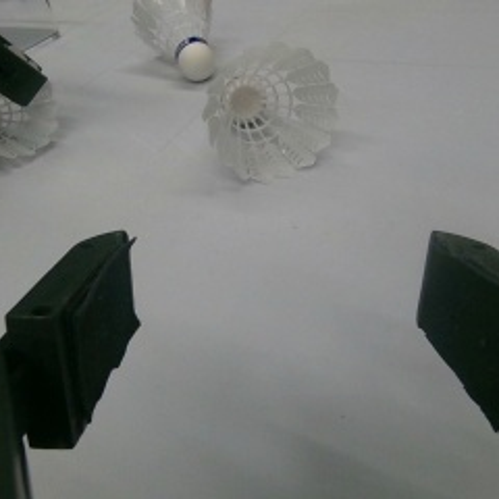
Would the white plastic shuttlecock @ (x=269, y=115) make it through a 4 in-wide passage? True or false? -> true
